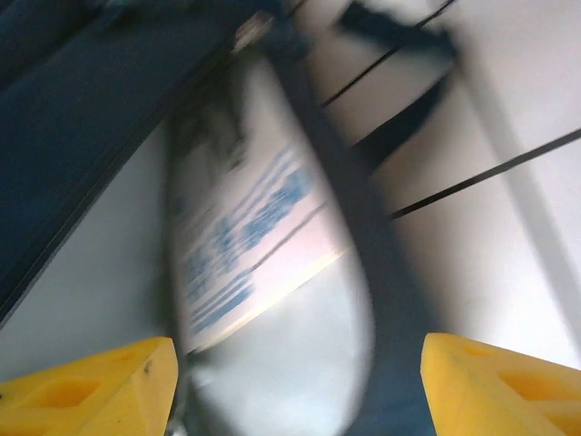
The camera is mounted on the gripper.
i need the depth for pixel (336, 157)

19.9 centimeters

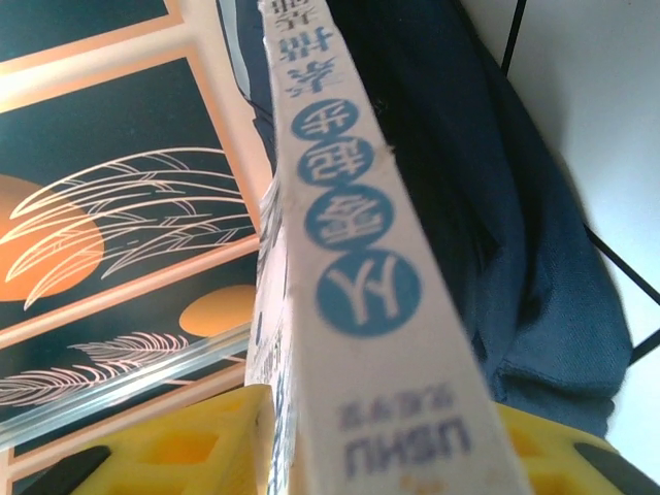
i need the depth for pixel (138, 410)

82.6 centimeters

